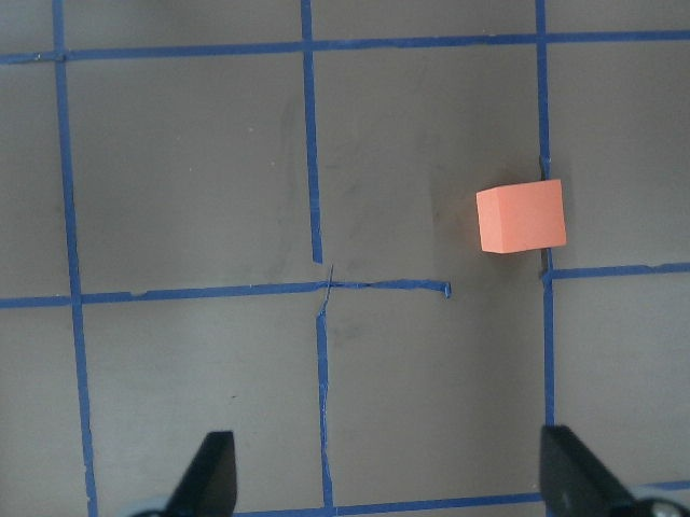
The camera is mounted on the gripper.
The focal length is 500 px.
Query: From this photo, how wide is the orange block at x=521, y=215? I need it in metres.
Result: I'd estimate 0.077 m.
Query: How far back from the lens is the orange block at x=521, y=215? I need it in metres.
Result: It's about 0.452 m away.
